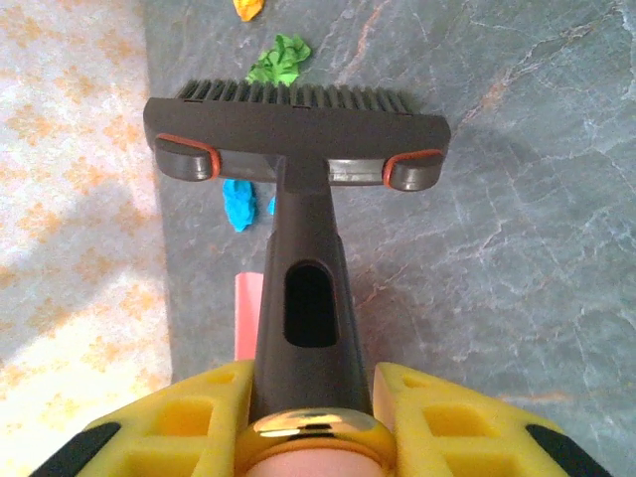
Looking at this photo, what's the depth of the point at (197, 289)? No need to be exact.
21 in

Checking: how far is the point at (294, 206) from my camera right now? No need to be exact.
5 in

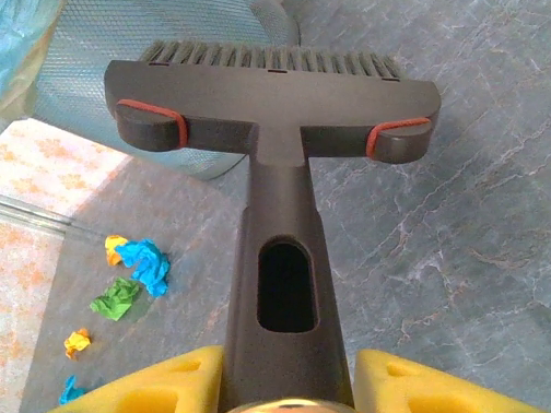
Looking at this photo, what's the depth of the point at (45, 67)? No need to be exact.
12 in

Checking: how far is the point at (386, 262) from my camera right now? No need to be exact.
10 in

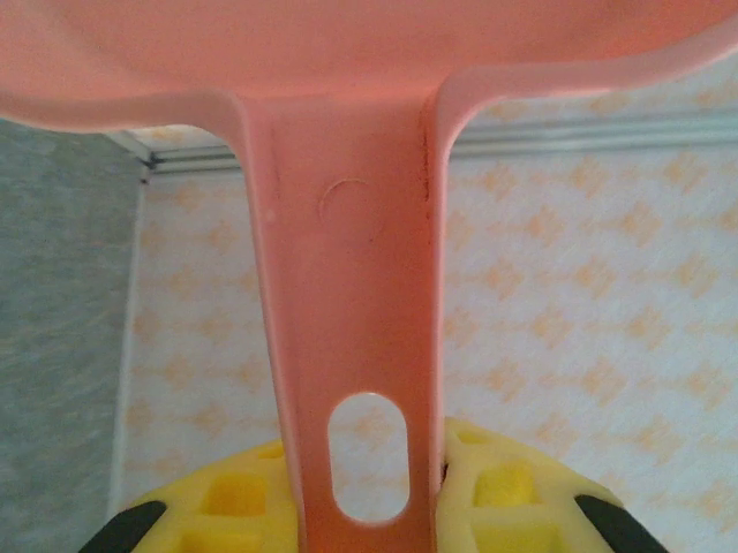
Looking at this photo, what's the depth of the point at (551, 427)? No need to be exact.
24 in

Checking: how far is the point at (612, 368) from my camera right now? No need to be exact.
23 in

